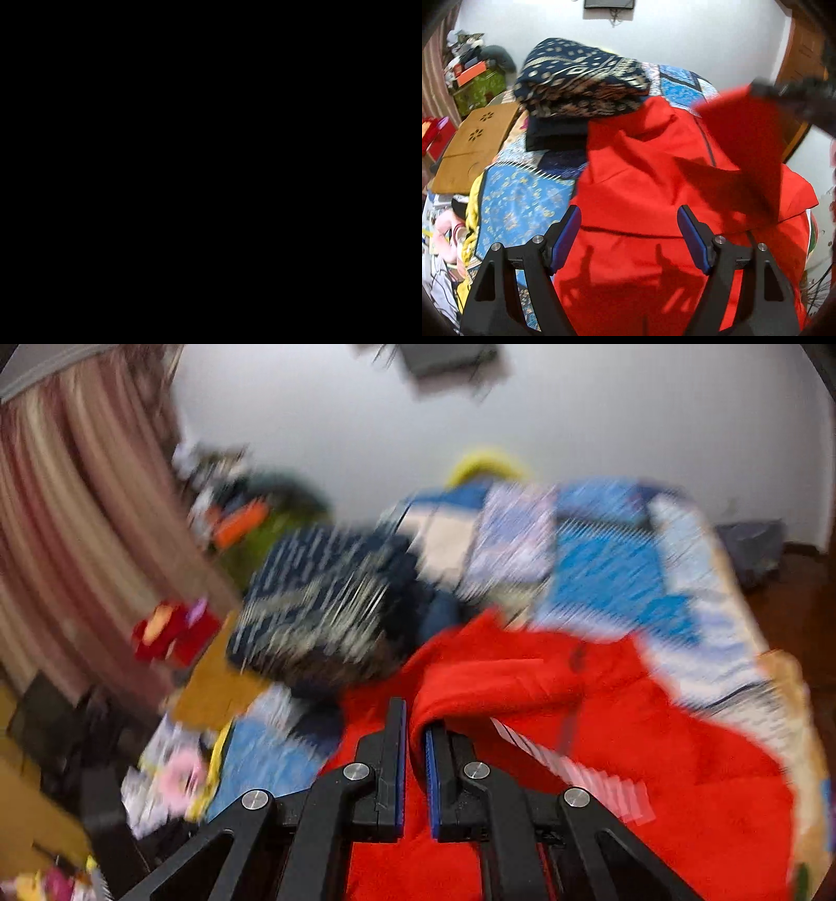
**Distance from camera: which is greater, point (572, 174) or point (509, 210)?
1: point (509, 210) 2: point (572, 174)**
2

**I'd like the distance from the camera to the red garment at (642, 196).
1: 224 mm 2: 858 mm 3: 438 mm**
1

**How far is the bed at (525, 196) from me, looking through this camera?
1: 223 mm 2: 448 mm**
1

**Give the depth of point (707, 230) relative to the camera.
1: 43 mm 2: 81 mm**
2

